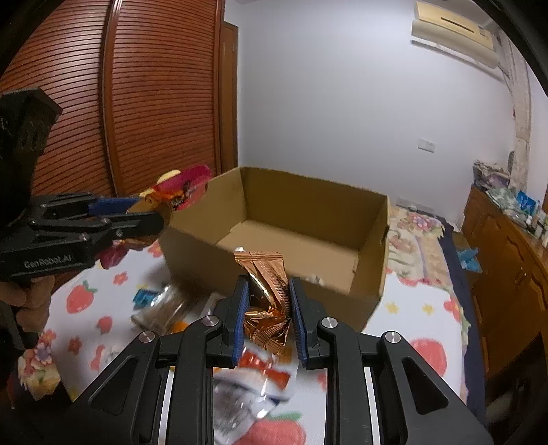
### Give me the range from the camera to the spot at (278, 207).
17.2 inches, roughly.

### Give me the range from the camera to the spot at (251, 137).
86.3 inches, roughly.

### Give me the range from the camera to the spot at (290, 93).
69.0 inches, roughly.

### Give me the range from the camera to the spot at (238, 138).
89.5 inches, roughly.

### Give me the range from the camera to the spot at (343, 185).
13.7 inches, roughly.

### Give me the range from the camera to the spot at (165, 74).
28.4 inches, roughly.

